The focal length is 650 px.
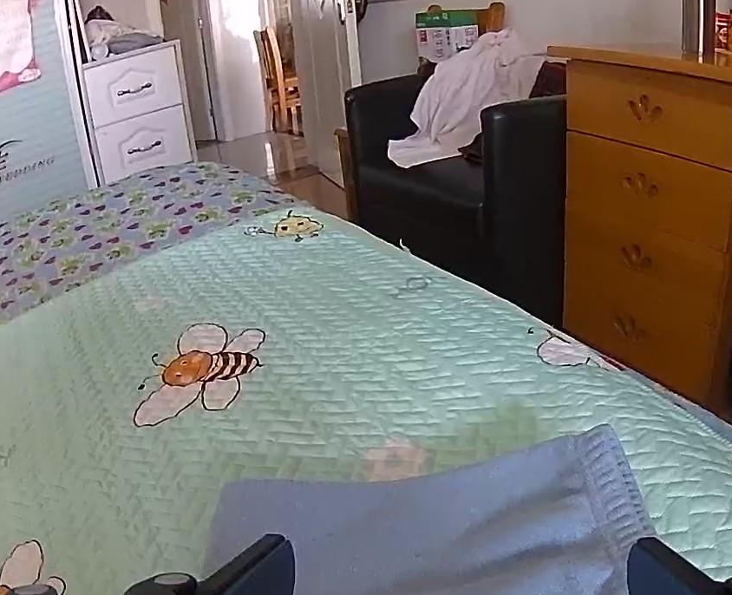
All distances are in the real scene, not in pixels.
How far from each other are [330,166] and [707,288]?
2337 mm

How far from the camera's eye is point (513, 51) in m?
1.809

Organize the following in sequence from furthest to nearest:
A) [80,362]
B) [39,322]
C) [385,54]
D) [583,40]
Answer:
1. [385,54]
2. [583,40]
3. [39,322]
4. [80,362]

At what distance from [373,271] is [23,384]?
1.459 feet

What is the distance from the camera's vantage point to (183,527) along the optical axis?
434mm

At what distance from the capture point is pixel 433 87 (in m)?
1.804

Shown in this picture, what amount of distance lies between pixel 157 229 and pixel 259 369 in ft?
2.010

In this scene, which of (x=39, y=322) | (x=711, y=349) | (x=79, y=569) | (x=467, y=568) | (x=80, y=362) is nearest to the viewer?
(x=467, y=568)

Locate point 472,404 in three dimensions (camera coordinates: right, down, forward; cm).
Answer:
(8.4, 8.5, 50.4)

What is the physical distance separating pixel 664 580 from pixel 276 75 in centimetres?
474.8

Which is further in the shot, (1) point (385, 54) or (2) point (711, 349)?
(1) point (385, 54)

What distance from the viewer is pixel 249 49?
4.413 m

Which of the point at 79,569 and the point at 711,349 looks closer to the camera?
the point at 79,569

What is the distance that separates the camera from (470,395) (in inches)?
20.25

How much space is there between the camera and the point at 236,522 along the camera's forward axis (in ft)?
1.229

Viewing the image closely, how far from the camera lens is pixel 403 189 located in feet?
5.374

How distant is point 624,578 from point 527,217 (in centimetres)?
114.1

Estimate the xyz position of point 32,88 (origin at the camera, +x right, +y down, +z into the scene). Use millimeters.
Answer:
(-1255, -808, 2097)

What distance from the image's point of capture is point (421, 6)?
244.1cm

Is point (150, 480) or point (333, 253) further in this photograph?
point (333, 253)

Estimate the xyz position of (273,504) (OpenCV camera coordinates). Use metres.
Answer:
(-0.059, 0.125, 0.383)

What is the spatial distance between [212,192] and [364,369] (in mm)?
801

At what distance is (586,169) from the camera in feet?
4.073
